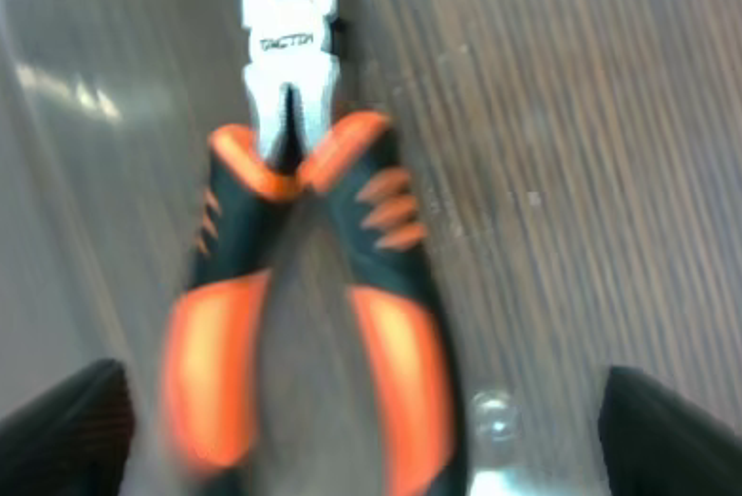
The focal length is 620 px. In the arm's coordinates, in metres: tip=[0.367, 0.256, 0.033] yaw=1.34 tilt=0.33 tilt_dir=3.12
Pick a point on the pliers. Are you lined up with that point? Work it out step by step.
Pliers: at (308, 152)
Spot straight below the gripper: (367, 365)
Error right in the picture: about -0.012 m
Error up in the picture: about 0.035 m
Picture right, in the arm's axes = (cos(yaw), sin(yaw)) = (cos(1.34), sin(1.34)) = (0.229, 0.973)
Picture up, in the arm's axes = (-sin(yaw), cos(yaw)) = (-0.973, 0.229)
Move = error right * picture right + error up * picture up = -0.012 * (0.229, 0.973) + 0.035 * (-0.973, 0.229) = (-0.037, -0.004) m
Target = tip + move = (0.367, 0.256) + (-0.037, -0.004) = (0.330, 0.252) m
Distance to move = sqrt((-0.037)^2 + (-0.004)^2) = 0.037 m
Lined up (within 0.02 m)? 0.037 >= 0.02, so no
